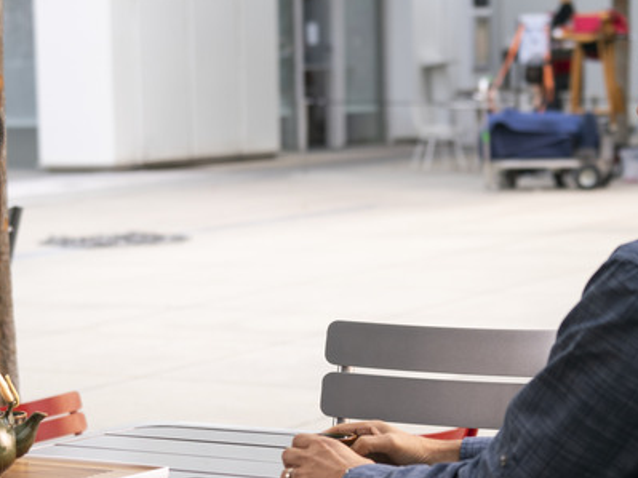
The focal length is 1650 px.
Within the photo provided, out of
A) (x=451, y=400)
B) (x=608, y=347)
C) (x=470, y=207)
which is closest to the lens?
(x=608, y=347)

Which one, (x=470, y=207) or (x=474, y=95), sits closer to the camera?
(x=470, y=207)

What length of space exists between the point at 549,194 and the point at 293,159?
754cm

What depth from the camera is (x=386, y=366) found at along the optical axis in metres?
3.69

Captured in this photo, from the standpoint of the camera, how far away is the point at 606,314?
2079mm

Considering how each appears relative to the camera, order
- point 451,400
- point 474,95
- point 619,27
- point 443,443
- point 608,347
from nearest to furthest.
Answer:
point 608,347, point 443,443, point 451,400, point 619,27, point 474,95

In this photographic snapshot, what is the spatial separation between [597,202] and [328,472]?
15542 mm

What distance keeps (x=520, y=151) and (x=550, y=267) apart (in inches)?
316

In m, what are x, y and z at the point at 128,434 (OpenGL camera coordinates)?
(-0.37, -0.38, -3.17)

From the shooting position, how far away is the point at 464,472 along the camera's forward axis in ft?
7.41

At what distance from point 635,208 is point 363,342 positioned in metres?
13.4

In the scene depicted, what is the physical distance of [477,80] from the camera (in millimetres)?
34164

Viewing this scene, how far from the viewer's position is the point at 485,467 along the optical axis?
7.27 ft

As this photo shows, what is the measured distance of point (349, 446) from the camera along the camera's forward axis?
8.74 ft

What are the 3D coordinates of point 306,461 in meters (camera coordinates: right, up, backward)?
(-0.02, -0.34, -2.51)

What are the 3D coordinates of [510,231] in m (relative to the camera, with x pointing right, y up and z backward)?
(1.69, 0.07, -14.52)

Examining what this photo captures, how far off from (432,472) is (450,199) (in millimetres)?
16179

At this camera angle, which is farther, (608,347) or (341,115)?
(341,115)

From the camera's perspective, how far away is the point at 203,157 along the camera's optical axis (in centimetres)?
2405

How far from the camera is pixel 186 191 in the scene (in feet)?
64.0

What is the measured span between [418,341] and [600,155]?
53.8 feet

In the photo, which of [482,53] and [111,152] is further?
[482,53]

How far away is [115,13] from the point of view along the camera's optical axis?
859 inches
